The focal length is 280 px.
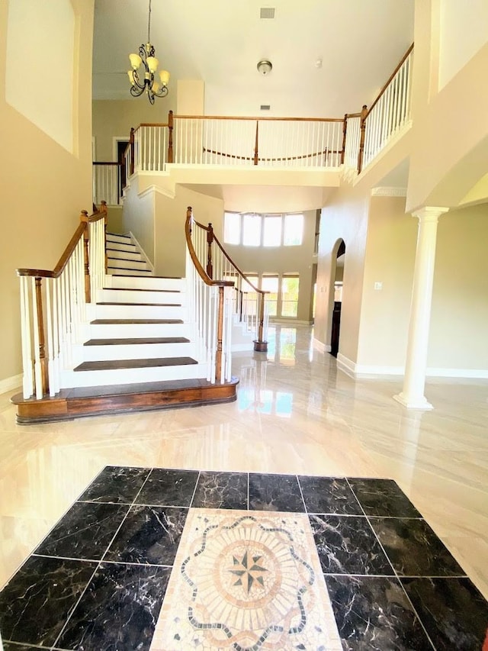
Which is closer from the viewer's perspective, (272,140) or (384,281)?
(384,281)

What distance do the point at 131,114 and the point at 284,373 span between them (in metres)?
7.71

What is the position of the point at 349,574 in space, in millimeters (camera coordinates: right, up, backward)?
(444, -1044, -1194)

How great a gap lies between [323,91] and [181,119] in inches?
132

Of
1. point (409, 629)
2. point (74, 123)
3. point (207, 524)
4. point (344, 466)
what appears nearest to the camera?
point (409, 629)

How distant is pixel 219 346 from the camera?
3.04 meters

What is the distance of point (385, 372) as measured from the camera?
14.4 ft

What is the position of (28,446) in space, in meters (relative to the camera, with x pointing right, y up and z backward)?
(-1.57, -0.88, -2.07)

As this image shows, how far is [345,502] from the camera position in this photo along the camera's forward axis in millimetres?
1637

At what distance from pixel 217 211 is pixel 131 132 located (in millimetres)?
2354

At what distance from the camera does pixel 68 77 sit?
154 inches

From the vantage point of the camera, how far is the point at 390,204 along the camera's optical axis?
412cm

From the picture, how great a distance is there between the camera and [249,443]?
2.22 metres

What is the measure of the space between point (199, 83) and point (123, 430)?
24.2 ft

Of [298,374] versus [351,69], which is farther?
[351,69]

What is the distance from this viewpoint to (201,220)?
6605 mm

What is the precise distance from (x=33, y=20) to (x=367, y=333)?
5733 mm

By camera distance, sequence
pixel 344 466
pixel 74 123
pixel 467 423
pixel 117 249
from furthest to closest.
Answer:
pixel 117 249 > pixel 74 123 > pixel 467 423 > pixel 344 466

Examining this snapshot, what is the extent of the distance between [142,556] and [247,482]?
698mm

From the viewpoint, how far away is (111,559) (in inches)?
48.5

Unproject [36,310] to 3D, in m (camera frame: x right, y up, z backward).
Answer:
(-1.70, 0.13, -2.33)

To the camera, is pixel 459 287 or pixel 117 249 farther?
pixel 117 249

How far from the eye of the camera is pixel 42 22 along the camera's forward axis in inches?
133
